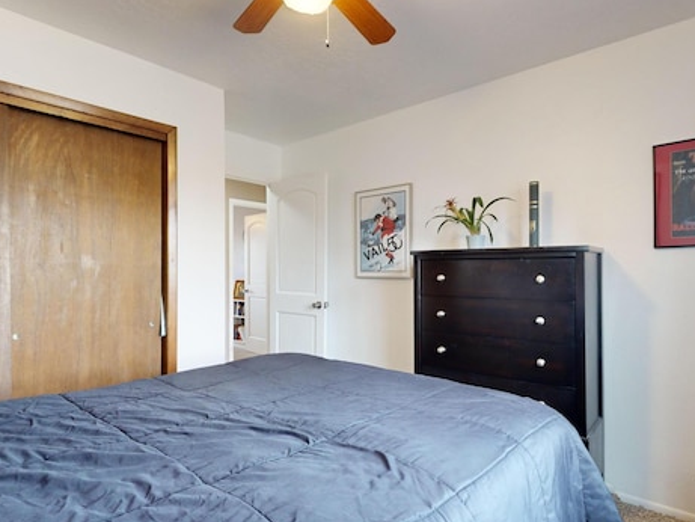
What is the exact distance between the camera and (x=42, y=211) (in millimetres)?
2402

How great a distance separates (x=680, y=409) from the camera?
2.16 m

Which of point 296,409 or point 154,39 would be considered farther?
point 154,39

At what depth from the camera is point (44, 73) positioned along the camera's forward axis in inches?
94.2

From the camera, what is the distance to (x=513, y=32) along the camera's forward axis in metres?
2.32

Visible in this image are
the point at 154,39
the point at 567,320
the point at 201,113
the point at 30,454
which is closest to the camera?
the point at 30,454

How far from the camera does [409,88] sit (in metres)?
3.04

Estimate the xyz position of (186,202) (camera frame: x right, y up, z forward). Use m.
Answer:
(-1.07, 0.38, 2.94)

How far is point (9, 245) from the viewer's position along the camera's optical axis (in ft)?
7.47

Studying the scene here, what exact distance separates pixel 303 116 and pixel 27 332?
240cm

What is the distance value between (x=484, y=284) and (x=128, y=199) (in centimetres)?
220

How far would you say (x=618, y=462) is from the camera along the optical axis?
235 cm

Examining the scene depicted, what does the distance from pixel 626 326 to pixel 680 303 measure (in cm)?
28

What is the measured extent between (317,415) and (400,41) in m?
2.08

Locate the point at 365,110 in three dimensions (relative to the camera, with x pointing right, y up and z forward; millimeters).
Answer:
(148, 1186, 3471)

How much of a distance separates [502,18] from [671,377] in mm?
2047

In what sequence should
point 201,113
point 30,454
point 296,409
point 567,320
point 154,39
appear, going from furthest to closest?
point 201,113
point 154,39
point 567,320
point 296,409
point 30,454

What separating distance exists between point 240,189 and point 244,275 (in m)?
1.86

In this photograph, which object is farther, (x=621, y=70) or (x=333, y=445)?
(x=621, y=70)

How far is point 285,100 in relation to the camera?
10.7 ft

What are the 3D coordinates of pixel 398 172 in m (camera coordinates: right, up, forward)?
(0.41, 0.69, 3.44)

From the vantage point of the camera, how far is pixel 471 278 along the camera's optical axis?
246 cm
